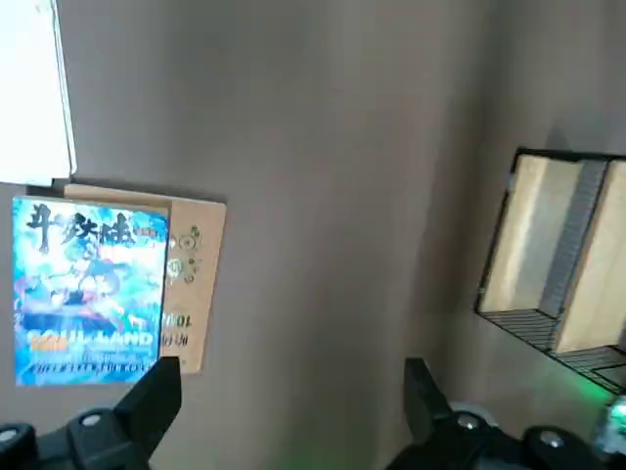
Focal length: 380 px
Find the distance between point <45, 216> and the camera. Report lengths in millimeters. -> 380 millimeters
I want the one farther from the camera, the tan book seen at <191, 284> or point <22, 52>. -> The tan book seen at <191, 284>
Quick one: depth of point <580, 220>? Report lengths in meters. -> 0.718 meters
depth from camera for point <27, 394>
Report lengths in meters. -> 0.457 meters
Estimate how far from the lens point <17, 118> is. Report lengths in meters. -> 0.375 meters
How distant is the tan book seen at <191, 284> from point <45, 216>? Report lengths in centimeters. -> 17.1 centimeters
